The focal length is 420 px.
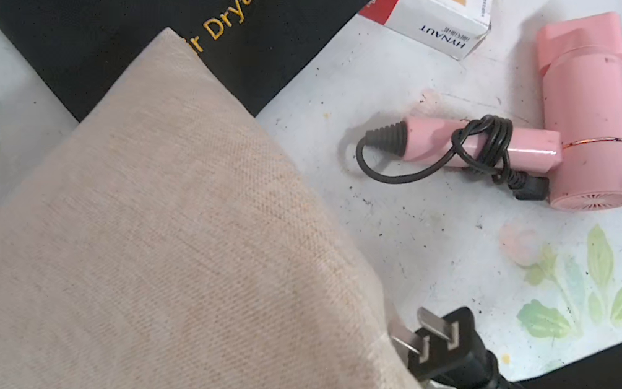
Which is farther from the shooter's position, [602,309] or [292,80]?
[602,309]

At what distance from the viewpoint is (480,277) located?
12.30 inches

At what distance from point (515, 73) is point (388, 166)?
160 millimetres

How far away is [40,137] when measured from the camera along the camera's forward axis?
0.286 meters

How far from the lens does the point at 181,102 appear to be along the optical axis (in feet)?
0.694

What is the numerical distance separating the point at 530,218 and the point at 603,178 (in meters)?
0.067

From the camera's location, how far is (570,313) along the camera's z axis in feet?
1.047

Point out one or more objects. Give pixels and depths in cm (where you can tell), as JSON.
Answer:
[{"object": "pink hair dryer", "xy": [588, 104], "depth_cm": 30.0}, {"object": "raised beige pouch", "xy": [137, 298]}]

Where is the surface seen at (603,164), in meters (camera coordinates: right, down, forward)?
(0.223, -0.022, 0.284)

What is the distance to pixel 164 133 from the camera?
202 mm

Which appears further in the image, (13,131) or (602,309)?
(602,309)

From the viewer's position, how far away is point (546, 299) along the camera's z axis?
318 mm

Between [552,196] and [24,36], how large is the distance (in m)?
0.381

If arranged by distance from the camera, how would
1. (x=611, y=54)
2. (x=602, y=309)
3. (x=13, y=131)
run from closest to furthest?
1. (x=13, y=131)
2. (x=611, y=54)
3. (x=602, y=309)

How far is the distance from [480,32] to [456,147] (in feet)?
0.343

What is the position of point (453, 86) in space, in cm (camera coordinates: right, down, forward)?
(12.5, -8.8, 34.8)

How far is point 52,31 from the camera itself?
0.296 m

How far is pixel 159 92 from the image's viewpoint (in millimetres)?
222
